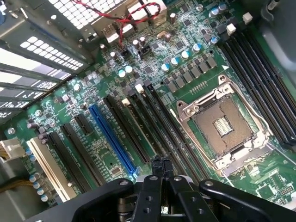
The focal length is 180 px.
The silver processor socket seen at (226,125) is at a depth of 20.8 cm.
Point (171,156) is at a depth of 21.0 cm.
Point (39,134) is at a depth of 22.2 cm.
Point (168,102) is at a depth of 21.3 cm.
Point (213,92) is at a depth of 20.7 cm.
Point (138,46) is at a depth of 20.9 cm.
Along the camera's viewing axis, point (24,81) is 17.0 cm out.
